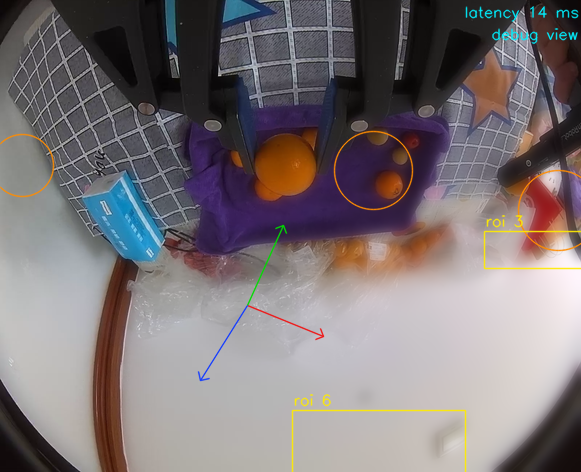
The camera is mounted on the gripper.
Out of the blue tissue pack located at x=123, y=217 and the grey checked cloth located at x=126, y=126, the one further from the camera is the blue tissue pack.
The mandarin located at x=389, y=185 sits 11.7 in from the camera.
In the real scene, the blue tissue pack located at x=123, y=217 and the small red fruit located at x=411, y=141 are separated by 16.6 in, point to point.
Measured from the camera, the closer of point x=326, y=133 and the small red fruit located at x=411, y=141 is point x=326, y=133.
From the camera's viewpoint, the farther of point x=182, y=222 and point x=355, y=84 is point x=182, y=222.
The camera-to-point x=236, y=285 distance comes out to 14.0 in.
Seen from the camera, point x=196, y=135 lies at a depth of 8.8 in.
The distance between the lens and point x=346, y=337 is 13.6 in.
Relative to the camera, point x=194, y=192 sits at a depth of 10.6 in.
